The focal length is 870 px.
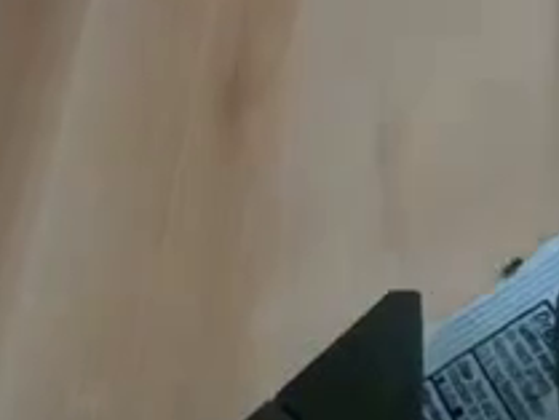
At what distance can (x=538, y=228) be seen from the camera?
11.6cm

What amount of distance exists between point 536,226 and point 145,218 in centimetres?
6.3

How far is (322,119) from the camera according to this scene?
138 millimetres

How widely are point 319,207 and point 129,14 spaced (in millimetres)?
58

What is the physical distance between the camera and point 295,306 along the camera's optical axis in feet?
0.418

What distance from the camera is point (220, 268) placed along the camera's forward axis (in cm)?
13.5

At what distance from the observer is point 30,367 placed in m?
0.143

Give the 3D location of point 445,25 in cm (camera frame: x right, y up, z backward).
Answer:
(2.7, 2.9, -13.5)

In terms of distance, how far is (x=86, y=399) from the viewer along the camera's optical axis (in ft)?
0.447

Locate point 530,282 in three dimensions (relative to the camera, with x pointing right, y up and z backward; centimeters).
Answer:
(3.4, -1.0, -11.4)

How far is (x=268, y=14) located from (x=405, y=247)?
2.02 inches

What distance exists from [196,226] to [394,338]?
58 millimetres

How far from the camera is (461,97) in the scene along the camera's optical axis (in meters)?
0.129

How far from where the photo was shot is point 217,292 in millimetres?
134

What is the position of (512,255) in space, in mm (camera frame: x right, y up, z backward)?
(32, -6, -116)

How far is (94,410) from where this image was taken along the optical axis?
13.5 cm
